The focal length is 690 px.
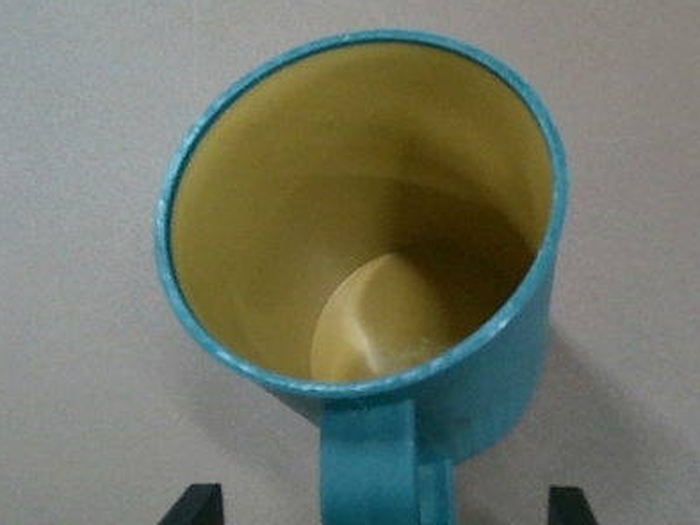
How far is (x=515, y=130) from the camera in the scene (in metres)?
0.15

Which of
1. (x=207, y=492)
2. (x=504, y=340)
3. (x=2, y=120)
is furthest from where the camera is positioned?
(x=2, y=120)

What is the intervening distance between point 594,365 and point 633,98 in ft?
0.34

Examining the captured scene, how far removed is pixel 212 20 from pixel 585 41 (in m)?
0.16

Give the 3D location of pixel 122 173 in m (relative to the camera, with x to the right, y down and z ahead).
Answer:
(-0.089, -0.035, 0.283)

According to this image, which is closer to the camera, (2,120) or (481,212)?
(481,212)

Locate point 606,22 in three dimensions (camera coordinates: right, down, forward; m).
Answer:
(0.101, -0.095, 0.264)

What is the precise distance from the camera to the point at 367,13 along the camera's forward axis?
0.966ft

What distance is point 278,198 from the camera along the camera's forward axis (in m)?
0.18

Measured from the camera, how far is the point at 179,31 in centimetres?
31.4

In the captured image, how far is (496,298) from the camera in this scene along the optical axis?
0.22 meters

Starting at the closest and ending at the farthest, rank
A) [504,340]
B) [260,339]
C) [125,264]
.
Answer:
[504,340] → [260,339] → [125,264]

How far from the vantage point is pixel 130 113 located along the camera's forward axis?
298mm

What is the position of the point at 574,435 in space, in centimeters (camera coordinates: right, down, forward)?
(6.6, 5.1, 19.7)

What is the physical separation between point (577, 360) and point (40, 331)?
186mm

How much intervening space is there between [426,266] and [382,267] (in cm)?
1.5

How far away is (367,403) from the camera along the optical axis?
12.0cm

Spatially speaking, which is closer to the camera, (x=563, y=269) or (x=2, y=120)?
(x=563, y=269)

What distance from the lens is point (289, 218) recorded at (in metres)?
0.19

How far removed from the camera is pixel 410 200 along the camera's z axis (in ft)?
0.68

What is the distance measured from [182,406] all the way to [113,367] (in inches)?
1.22

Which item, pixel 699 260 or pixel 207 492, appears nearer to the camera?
pixel 207 492

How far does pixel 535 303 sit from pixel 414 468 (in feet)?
0.12
